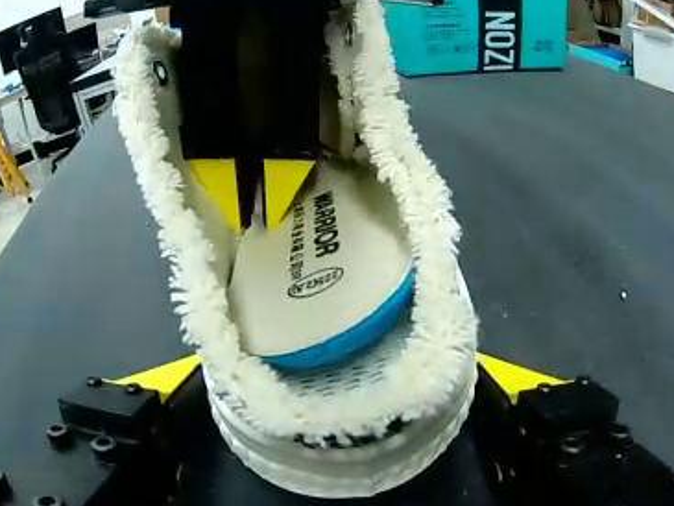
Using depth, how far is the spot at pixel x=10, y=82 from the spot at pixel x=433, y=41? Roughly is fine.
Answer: 323 cm
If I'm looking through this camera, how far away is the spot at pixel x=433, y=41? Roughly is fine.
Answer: 35 cm
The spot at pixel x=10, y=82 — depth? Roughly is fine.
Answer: 196 cm
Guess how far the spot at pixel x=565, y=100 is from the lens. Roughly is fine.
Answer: 30 cm
